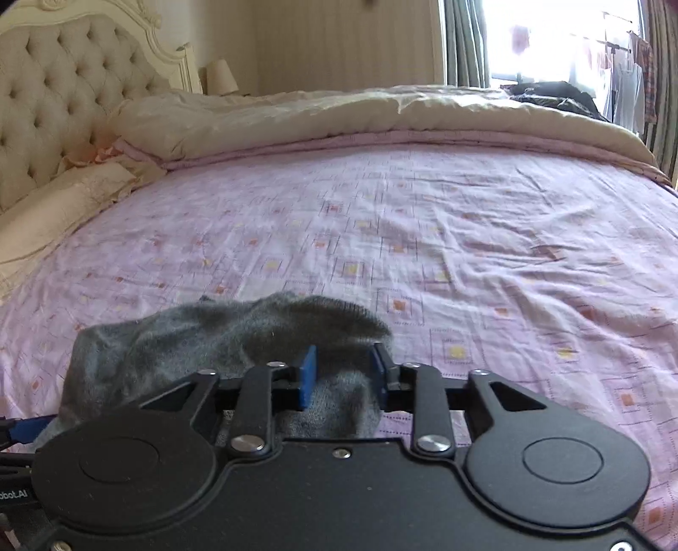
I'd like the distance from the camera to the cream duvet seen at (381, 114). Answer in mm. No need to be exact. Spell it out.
six hundred ninety-four millimetres
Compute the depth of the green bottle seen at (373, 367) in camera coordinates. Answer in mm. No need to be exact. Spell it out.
not in frame
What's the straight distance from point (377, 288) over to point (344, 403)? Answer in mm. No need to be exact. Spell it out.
one hundred forty millimetres
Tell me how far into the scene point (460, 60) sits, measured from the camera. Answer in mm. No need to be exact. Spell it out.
one thousand eight hundred sixty-three millimetres
